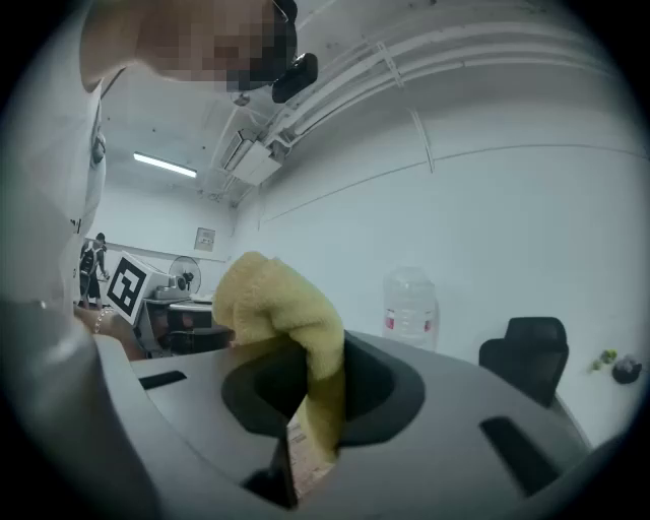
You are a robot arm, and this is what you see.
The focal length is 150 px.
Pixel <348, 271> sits 1175 millimetres from the camera.
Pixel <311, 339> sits 80 millimetres from the camera.
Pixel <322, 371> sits 80 millimetres from the camera.
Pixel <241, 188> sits 2859 millimetres from the camera.
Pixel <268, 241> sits 2123 millimetres from the camera.
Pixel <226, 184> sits 2625 millimetres from the camera.
